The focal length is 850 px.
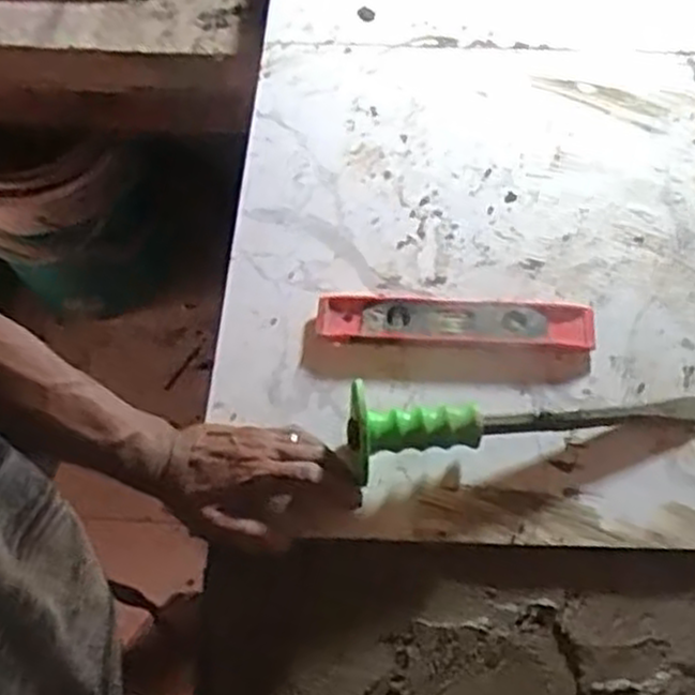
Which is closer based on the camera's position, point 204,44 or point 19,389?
point 19,389

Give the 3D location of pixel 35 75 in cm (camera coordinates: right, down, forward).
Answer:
(-33.8, -29.7, 94.6)

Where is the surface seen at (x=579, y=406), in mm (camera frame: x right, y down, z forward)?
(182, 46, 651)

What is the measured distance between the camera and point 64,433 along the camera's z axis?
58.7 centimetres

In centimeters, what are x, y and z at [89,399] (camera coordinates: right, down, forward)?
(-16.9, 3.4, 57.5)

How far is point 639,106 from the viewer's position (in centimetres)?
79.8

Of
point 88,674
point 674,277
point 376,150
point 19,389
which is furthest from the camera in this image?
point 376,150

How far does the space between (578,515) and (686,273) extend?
0.24 meters

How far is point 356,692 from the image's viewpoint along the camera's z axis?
58.8cm

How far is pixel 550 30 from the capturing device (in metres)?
0.85

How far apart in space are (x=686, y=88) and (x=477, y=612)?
1.793 ft

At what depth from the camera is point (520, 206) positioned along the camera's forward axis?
29.78 inches

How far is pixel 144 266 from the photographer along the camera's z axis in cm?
163.6

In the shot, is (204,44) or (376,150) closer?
(376,150)

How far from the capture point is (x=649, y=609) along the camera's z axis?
0.60 meters

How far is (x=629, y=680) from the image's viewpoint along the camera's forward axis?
575mm

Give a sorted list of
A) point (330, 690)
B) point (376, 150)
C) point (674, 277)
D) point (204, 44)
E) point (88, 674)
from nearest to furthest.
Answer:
1. point (88, 674)
2. point (330, 690)
3. point (674, 277)
4. point (376, 150)
5. point (204, 44)

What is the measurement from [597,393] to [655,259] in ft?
0.48

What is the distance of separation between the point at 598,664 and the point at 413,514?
0.542 feet

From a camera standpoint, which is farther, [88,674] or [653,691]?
[653,691]

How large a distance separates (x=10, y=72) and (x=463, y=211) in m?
0.54

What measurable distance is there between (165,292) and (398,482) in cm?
107.7

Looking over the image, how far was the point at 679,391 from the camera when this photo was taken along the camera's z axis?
26.06 inches
